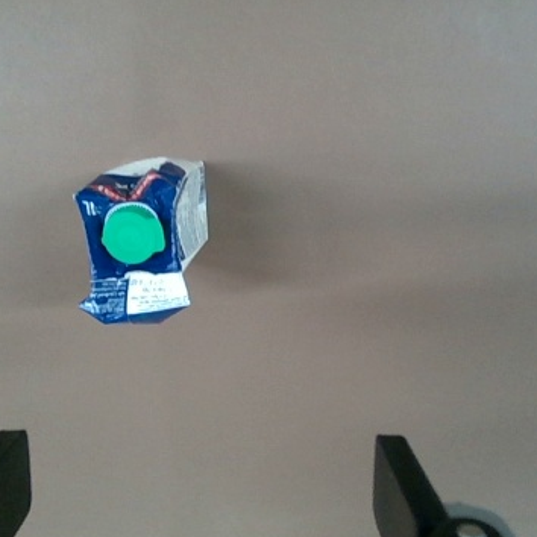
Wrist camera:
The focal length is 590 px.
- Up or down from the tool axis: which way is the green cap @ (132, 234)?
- Up
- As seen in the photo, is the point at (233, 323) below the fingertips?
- No
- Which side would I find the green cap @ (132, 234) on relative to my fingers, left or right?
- Left
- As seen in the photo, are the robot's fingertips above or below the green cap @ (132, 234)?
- Below
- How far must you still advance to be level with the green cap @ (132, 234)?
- 16 cm
